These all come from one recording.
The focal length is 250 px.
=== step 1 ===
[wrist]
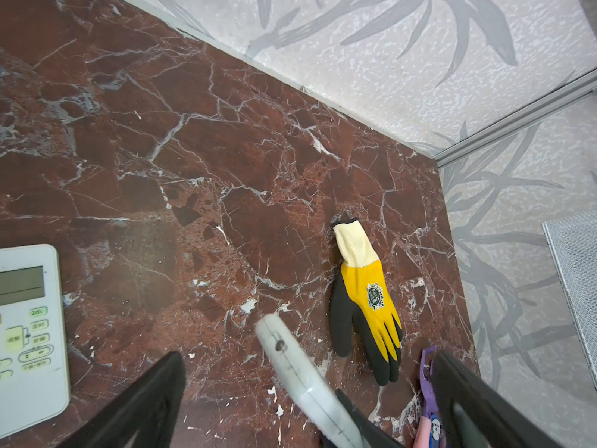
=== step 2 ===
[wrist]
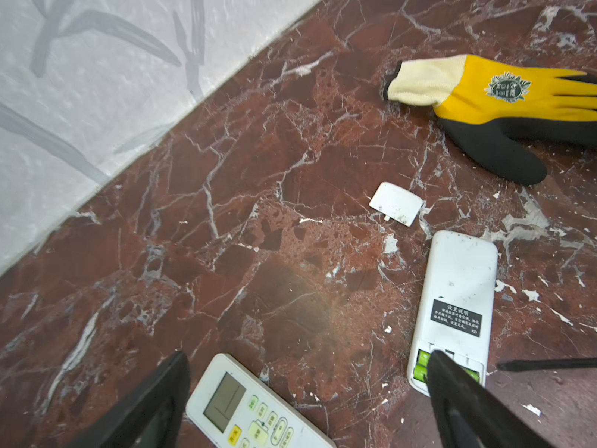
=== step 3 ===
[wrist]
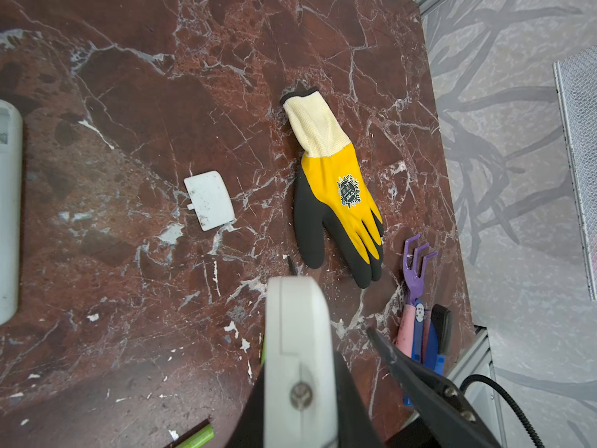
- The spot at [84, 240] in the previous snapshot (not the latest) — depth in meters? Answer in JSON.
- {"result_m": 0.364}
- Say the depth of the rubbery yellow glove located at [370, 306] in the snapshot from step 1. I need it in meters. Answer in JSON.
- {"result_m": 0.393}
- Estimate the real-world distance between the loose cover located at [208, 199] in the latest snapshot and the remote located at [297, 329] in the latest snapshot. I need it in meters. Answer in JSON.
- {"result_m": 0.205}
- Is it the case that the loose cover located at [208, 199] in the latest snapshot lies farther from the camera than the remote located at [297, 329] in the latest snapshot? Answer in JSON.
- {"result": true}
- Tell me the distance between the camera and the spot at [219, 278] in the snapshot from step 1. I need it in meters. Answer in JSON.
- {"result_m": 0.312}
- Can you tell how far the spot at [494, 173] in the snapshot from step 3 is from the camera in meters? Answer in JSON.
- {"result_m": 0.525}
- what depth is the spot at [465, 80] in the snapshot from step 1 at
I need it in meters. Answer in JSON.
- {"result_m": 0.518}
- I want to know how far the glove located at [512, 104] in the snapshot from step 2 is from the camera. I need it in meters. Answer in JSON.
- {"result_m": 0.253}
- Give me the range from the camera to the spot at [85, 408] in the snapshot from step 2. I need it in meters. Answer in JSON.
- {"result_m": 0.270}
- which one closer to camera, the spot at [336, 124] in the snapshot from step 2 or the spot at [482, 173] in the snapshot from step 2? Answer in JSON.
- {"result": "spot at [482, 173] in the snapshot from step 2"}
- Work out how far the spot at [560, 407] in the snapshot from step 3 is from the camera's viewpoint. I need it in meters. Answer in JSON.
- {"result_m": 0.498}
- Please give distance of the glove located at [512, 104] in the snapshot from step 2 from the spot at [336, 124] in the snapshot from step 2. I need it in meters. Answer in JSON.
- {"result_m": 0.192}
